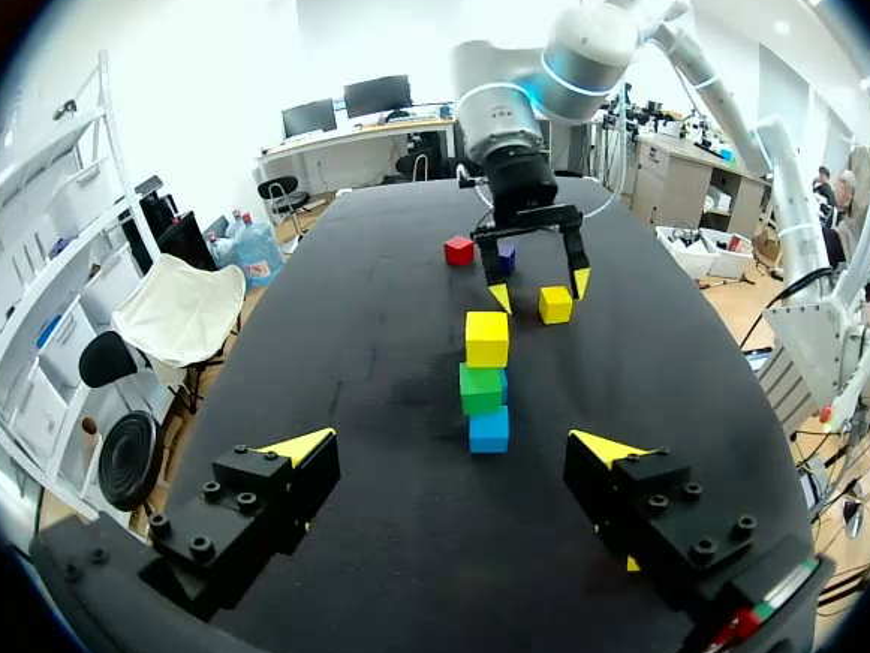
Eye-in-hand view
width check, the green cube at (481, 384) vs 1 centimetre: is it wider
yes
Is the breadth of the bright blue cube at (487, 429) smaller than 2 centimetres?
no
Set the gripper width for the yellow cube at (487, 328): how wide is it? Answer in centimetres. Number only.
3.0
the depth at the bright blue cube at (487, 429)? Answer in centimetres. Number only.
23.2
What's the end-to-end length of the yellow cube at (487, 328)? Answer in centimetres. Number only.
4.2
